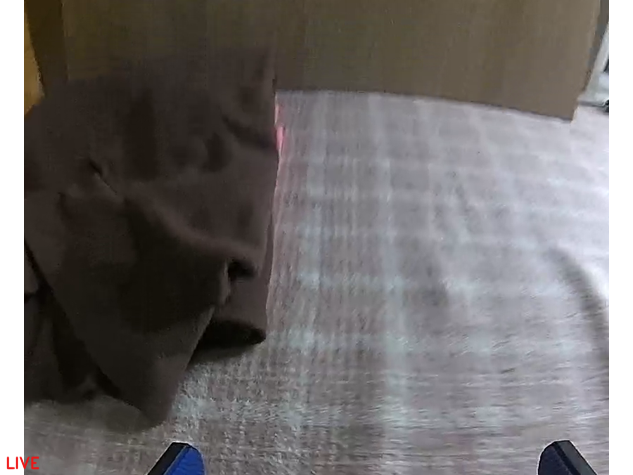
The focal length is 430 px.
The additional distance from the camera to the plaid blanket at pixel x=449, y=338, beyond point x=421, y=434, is 0.039 m.
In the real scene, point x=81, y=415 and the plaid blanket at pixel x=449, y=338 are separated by 0.205 m, point to point.
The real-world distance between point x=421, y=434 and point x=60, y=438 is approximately 0.188 m.
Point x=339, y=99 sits 0.433 m from the camera.
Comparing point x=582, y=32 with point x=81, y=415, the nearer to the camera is point x=81, y=415.
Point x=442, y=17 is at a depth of 0.405 m.
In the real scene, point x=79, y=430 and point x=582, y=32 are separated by 0.562 m, point to point.
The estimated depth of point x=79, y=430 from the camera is 0.185 m.
